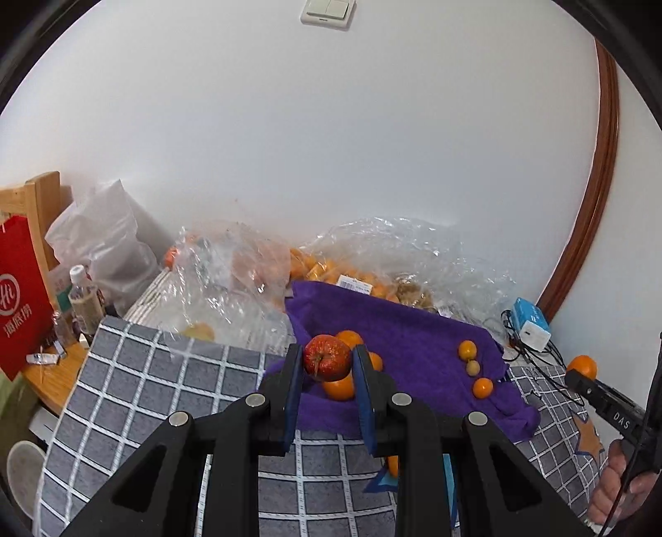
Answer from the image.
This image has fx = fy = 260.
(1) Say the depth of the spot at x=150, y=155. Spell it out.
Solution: thirty-eight centimetres
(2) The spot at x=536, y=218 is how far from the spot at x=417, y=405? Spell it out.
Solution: sixty-six centimetres
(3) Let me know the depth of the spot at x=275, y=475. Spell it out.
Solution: seventeen centimetres
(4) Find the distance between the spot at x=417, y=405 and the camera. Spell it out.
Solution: seven centimetres
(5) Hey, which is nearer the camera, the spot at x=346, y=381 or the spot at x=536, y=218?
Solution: the spot at x=346, y=381
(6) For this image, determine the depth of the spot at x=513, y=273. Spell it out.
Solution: fifty-four centimetres
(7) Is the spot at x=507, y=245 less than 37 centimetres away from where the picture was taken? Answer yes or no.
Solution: no
